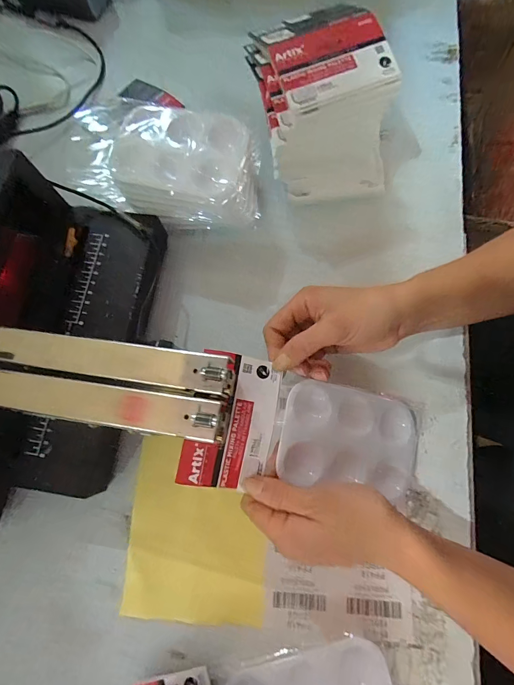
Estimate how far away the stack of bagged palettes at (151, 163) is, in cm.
34.3
